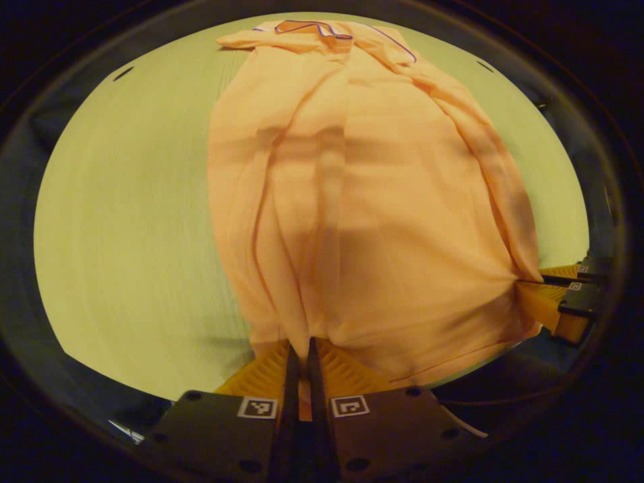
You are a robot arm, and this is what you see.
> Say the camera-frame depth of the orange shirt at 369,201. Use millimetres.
around 115 millimetres
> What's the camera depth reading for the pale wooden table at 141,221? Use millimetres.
around 119 millimetres
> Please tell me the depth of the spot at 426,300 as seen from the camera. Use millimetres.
around 117 millimetres
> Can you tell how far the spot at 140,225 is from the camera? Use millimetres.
around 119 millimetres
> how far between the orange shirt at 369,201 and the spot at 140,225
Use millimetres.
around 162 millimetres
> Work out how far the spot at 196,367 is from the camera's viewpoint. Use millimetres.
around 117 millimetres
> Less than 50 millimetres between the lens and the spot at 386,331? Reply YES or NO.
NO
